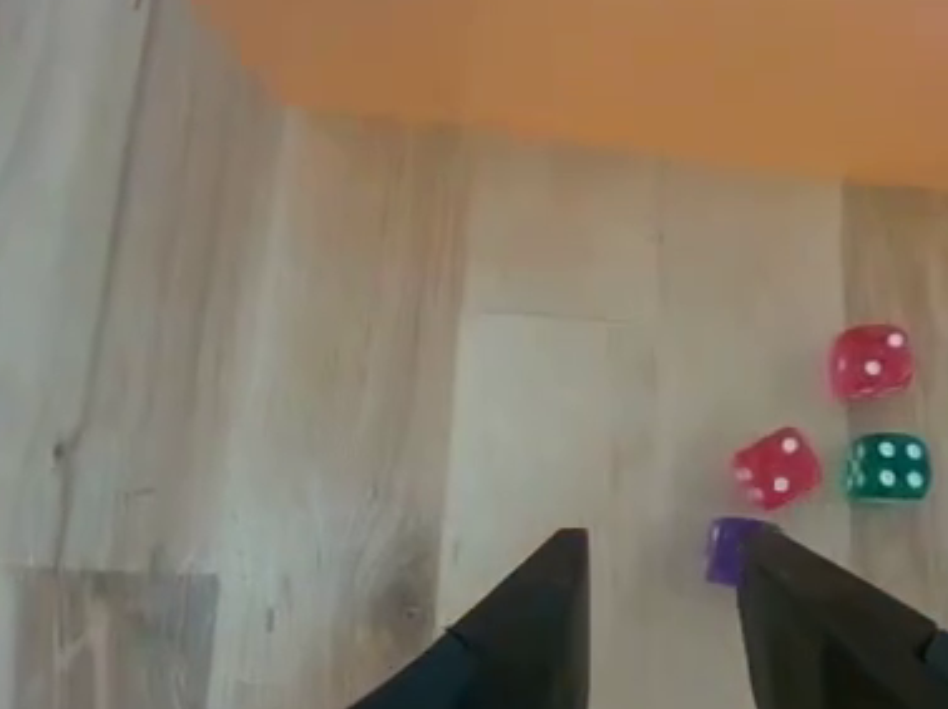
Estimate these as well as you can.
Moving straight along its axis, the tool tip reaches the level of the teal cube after 58 mm.
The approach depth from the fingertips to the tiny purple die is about 50 mm.
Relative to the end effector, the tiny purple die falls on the right.
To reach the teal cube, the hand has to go right.
